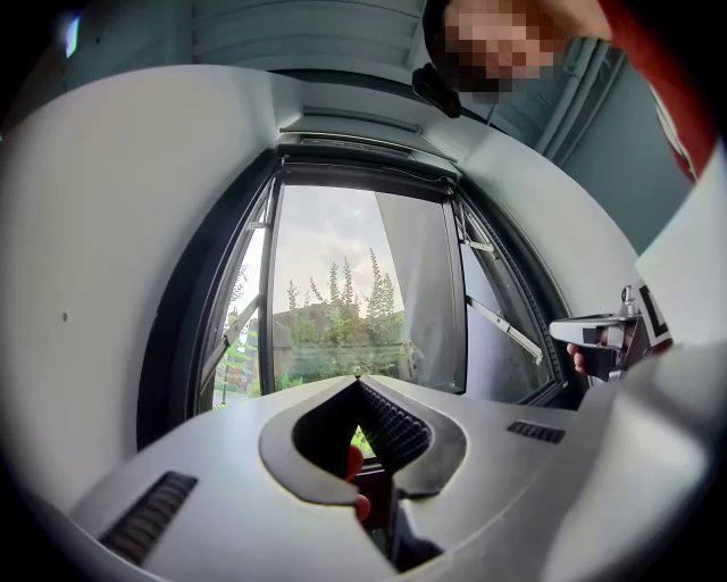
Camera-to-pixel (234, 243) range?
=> 261 mm
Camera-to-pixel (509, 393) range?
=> 431 mm
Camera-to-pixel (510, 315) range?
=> 419 mm
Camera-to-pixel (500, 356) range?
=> 480 mm
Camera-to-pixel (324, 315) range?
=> 508 mm
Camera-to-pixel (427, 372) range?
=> 561 mm
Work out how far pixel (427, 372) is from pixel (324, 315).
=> 413 mm
